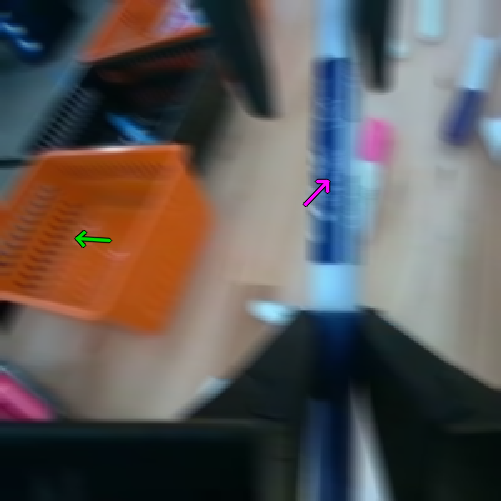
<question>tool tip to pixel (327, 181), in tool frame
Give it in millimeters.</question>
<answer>left 3; up 36; forward 5</answer>
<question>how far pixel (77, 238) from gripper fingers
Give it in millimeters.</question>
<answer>306</answer>
